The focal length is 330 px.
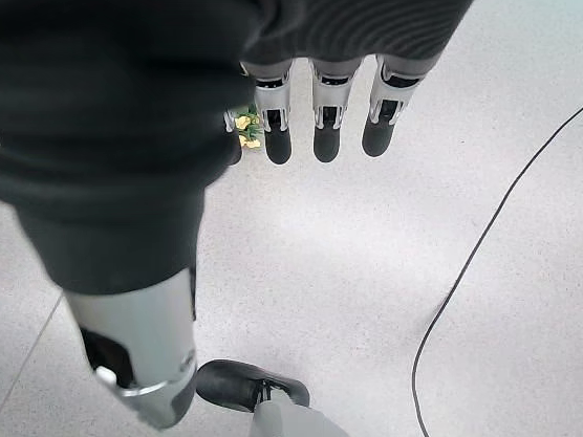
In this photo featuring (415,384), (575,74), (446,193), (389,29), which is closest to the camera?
(389,29)

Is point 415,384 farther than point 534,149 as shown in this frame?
No

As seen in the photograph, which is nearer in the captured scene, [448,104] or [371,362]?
[371,362]

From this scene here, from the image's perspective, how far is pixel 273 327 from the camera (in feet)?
1.857

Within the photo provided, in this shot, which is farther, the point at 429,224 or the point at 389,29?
the point at 429,224

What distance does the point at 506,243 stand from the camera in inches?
26.36

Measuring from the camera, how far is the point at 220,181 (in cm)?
65.6

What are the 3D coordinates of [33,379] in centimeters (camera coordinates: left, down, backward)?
(40.8, 25.5, -49.5)

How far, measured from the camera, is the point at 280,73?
141 mm

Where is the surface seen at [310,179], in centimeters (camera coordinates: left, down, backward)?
(-3.9, -7.8, -68.0)

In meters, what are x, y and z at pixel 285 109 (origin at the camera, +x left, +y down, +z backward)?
(0.003, -0.056, -0.175)

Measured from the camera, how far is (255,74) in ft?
0.417

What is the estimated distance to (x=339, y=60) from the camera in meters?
0.107

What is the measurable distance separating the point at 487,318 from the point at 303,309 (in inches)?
13.38

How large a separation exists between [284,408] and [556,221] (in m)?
0.681

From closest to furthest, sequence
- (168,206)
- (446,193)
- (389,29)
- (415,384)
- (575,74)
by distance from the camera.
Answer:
1. (168,206)
2. (389,29)
3. (415,384)
4. (446,193)
5. (575,74)

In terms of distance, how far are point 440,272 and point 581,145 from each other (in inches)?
19.00

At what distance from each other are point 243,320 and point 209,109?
544 mm

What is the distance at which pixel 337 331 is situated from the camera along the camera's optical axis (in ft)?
1.887

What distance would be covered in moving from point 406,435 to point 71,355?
0.559 metres

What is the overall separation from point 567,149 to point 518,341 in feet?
1.521

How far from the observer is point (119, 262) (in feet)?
0.197

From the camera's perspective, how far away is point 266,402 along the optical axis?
1.323 ft
